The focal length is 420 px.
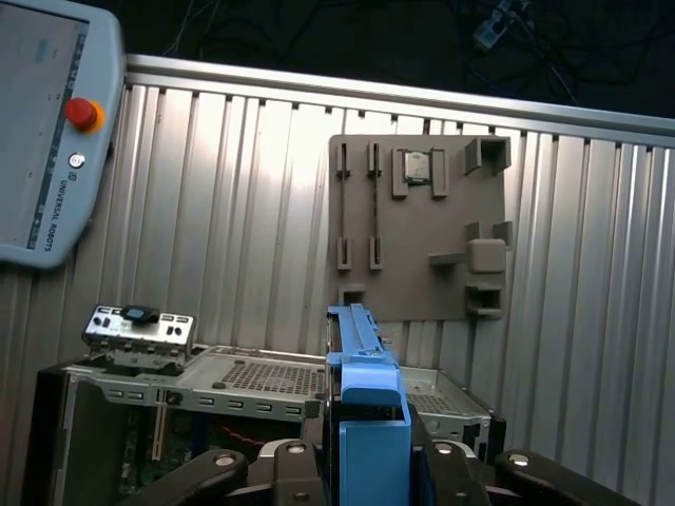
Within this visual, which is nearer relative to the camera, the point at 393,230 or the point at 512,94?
the point at 393,230

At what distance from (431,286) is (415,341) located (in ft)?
0.22

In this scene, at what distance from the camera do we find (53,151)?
1.496 feet

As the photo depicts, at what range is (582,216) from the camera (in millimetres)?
502

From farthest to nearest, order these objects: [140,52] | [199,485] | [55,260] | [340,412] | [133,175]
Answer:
[140,52] > [133,175] > [55,260] > [340,412] > [199,485]

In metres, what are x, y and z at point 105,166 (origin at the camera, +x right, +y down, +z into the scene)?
(-0.272, -0.109, 0.486)

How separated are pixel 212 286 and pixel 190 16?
1215mm

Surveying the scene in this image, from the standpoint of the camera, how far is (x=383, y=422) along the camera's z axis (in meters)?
0.12

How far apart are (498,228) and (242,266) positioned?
0.30m

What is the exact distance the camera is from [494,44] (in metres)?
1.34

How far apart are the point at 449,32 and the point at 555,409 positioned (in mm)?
1247

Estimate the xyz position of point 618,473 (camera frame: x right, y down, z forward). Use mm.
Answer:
(336, 258, 494)

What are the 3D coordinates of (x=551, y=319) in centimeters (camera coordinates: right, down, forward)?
(25.5, 7.4, 49.6)

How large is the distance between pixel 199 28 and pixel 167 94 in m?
1.02

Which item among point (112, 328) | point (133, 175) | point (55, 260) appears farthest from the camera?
point (133, 175)

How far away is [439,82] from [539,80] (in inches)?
13.09

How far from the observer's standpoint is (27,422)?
478 mm

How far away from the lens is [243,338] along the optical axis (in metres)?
0.48

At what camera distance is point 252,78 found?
1.626 ft

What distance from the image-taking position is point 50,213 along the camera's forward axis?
45.0 centimetres

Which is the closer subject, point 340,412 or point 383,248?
point 340,412

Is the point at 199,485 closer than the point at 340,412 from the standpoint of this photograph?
Yes

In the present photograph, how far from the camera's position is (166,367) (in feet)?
1.19
